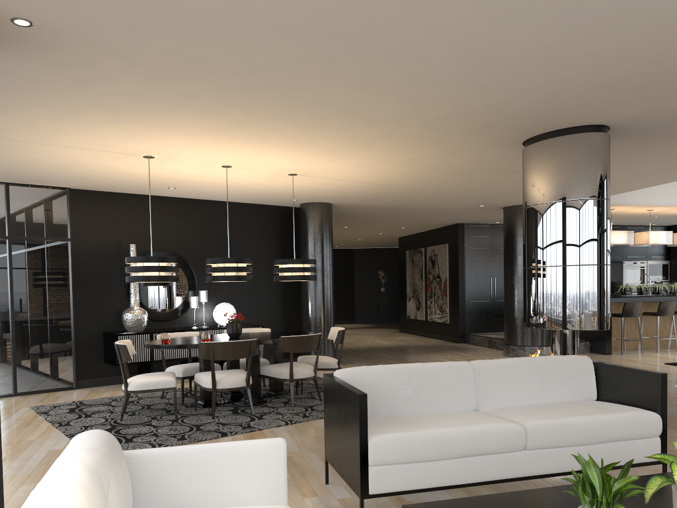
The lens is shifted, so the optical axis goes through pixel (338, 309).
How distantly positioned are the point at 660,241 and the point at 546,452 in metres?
9.50

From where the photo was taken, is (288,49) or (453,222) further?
(453,222)

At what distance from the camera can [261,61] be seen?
3.62 metres

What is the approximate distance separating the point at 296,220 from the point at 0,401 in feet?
17.3

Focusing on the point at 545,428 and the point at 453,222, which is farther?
the point at 453,222

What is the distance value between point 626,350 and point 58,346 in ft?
32.9

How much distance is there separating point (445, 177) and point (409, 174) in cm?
57

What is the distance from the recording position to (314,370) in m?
6.70

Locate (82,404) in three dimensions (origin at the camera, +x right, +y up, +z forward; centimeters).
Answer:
(-298, -110, 681)

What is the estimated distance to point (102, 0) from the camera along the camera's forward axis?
9.31 feet

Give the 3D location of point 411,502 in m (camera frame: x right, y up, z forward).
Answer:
(0.45, -1.18, 3.58)

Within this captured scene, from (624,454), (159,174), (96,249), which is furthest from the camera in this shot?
(96,249)

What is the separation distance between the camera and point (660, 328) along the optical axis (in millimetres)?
11663

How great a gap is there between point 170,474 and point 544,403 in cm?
283

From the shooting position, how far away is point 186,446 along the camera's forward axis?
2.16 m

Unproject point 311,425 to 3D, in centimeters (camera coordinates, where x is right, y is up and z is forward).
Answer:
(-26, -111, 562)

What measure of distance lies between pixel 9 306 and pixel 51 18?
17.9 ft

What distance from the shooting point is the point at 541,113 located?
4.84m

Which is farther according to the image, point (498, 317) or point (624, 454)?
point (498, 317)

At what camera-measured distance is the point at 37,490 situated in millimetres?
1421

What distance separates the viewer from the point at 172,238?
8790 millimetres

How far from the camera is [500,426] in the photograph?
3370 millimetres

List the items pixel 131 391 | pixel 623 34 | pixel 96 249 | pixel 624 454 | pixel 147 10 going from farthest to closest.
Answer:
pixel 96 249 > pixel 131 391 > pixel 624 454 > pixel 623 34 > pixel 147 10
